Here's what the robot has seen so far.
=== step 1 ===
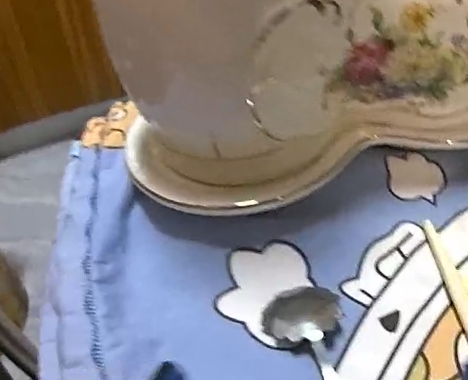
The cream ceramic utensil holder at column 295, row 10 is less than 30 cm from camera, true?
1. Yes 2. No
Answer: 1
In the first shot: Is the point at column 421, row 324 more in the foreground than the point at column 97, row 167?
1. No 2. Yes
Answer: 2
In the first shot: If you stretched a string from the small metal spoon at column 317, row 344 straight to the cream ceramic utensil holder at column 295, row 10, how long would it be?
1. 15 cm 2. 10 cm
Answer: 2
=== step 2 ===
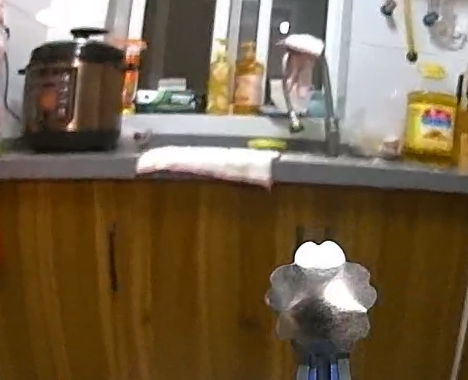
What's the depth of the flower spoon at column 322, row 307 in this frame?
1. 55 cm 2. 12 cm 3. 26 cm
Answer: 2
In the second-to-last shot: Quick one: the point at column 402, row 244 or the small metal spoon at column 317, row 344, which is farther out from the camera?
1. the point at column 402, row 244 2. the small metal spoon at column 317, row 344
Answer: 1
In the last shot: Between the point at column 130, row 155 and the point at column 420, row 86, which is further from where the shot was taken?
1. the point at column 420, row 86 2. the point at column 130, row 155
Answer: 1
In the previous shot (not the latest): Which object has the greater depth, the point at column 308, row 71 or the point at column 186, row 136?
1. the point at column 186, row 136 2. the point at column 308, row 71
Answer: 1
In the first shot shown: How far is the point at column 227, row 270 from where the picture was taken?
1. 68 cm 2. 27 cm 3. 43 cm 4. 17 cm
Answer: 4
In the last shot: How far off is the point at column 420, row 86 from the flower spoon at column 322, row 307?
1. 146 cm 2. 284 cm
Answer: 1
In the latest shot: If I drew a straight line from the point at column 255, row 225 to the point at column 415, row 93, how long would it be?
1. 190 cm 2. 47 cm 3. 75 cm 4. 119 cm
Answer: 3
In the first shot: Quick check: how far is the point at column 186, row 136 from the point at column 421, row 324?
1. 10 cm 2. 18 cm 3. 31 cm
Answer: 1
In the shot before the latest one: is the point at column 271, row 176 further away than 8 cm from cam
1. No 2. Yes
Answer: 2
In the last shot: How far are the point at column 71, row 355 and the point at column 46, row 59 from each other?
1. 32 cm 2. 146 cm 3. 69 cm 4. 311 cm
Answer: 3
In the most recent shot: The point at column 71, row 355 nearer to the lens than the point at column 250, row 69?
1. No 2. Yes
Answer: 2
